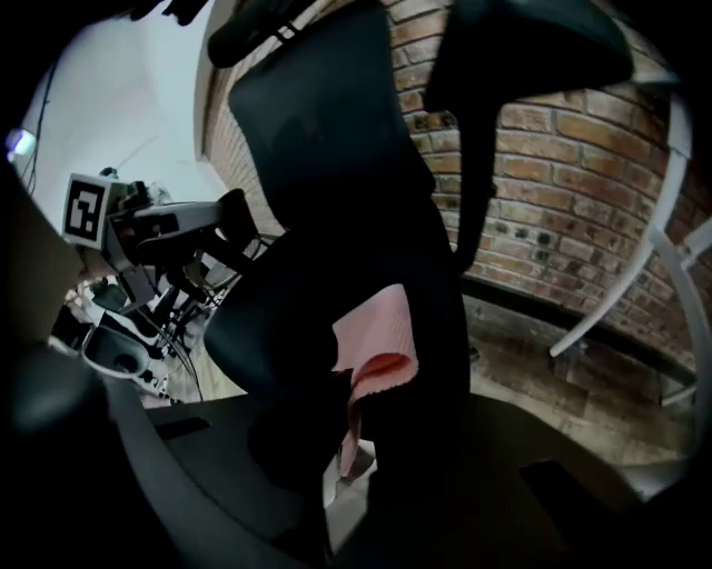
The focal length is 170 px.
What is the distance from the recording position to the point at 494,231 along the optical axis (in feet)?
1.385

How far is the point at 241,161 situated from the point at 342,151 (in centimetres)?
129.5

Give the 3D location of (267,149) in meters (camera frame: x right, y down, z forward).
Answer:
(-0.270, -0.393, 0.382)

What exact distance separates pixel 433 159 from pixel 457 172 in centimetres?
7.8

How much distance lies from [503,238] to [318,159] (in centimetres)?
57.6

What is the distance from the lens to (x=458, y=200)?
0.431 meters

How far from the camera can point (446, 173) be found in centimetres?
39.7

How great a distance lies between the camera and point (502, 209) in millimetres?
361

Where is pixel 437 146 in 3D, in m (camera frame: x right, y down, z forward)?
(0.208, -0.366, 0.353)

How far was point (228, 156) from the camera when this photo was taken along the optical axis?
1.051 meters

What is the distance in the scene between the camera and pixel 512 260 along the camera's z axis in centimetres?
44.3

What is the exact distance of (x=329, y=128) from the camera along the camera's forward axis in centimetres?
31.7

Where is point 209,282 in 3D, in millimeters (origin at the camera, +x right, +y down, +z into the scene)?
(-781, -2, 710)

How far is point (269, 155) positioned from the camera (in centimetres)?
38.9

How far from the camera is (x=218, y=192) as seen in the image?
1675mm

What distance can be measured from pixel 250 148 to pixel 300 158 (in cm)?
20.1

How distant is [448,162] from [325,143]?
328mm
